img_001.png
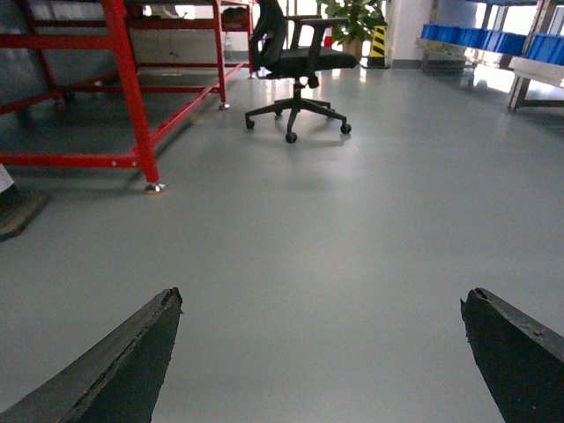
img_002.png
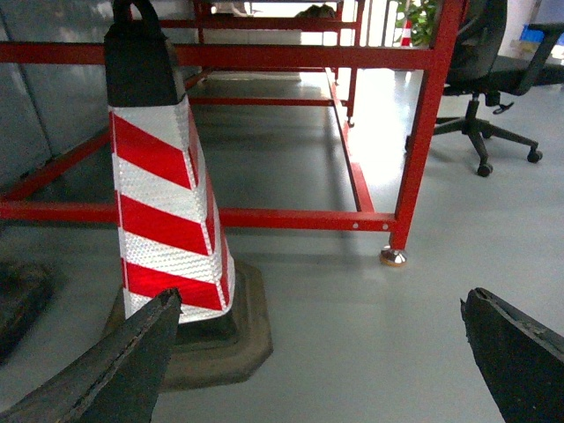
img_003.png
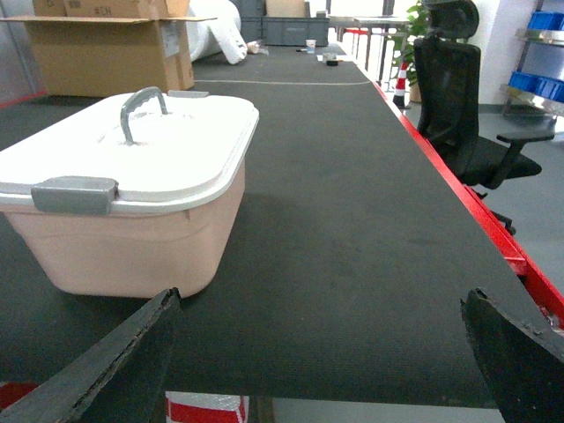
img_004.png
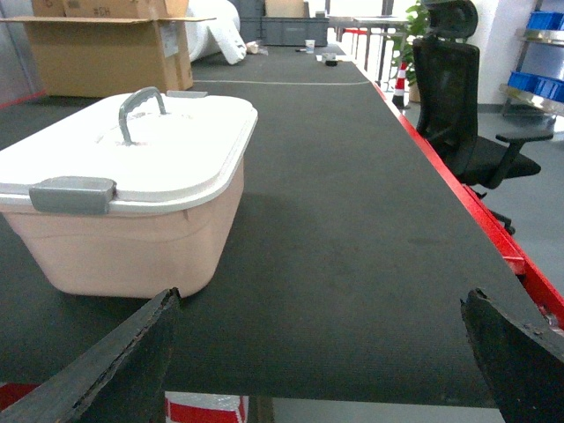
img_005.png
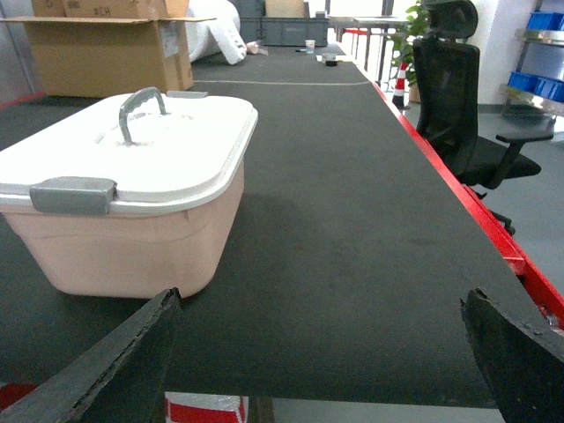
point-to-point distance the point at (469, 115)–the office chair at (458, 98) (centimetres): 8.5
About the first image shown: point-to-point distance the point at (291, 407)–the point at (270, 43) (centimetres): 175.6
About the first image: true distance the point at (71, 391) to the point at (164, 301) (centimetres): 3.0
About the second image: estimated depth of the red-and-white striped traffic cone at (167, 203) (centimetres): 60.3
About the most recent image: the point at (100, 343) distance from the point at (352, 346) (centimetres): 32.2
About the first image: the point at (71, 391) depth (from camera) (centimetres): 6.2
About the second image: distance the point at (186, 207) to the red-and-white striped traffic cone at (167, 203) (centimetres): 3.1
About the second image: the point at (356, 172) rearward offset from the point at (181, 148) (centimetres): 67.0
